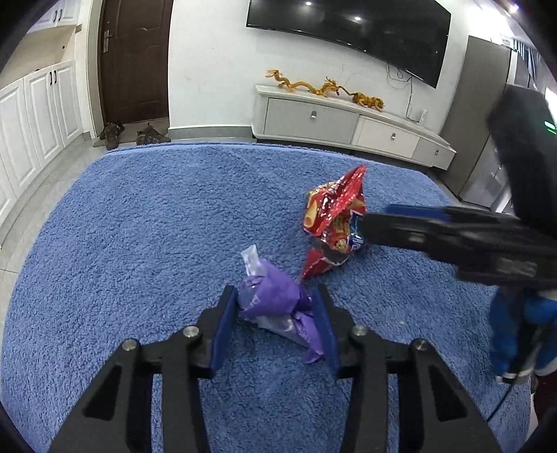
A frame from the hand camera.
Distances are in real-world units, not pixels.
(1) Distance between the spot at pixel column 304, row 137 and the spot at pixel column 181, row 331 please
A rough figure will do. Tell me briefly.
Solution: Somewhere around 132 centimetres.
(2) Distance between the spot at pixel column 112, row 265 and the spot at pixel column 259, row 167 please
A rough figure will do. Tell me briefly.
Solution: Somewhere around 19 centimetres.
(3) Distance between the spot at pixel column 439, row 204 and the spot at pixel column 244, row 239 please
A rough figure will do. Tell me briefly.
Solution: Somewhere around 31 centimetres.
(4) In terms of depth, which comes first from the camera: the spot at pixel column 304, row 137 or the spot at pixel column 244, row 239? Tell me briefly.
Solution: The spot at pixel column 244, row 239 is closer.
